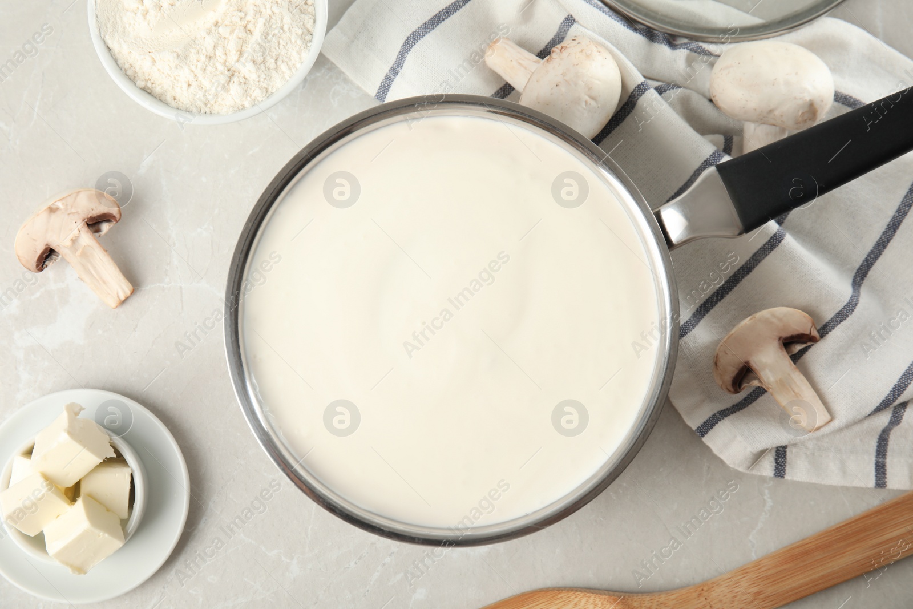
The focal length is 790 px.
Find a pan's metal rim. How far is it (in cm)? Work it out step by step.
Location: (363, 514)
Endpoints: (238, 243), (662, 404)
Span in pixels = √((662 − 238)² + (404 − 243)²) = 454 px
Real span ≈ 17.0 cm
Distance from the camera = focal length × real span / span in pixels = 790 × 17.0 / 454 = 29.6 cm
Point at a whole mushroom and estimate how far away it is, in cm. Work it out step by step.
Location: (564, 81)
Endpoints: (487, 54), (616, 100)
Span in pixels = √((616 − 487)² + (100 − 54)²) = 137 px
Real span ≈ 5.6 cm
Distance from the camera = focal length × real span / span in pixels = 790 × 5.6 / 137 = 32.3 cm
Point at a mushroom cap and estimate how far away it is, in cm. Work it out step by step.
Location: (772, 84)
Endpoints: (710, 76), (833, 92)
Span in pixels = √((833 − 710)² + (92 − 76)²) = 124 px
Real span ≈ 5.1 cm
Distance from the camera = focal length × real span / span in pixels = 790 × 5.1 / 124 = 32.5 cm
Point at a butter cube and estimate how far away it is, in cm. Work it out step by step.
Location: (69, 447)
Endpoints: (41, 472), (97, 424)
Span in pixels = √((97 − 41)² + (472 − 424)²) = 74 px
Real span ≈ 3.1 cm
Distance from the camera = focal length × real span / span in pixels = 790 × 3.1 / 74 = 33.1 cm
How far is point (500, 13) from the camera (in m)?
0.36
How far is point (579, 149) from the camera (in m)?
0.30
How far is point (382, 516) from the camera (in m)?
0.31
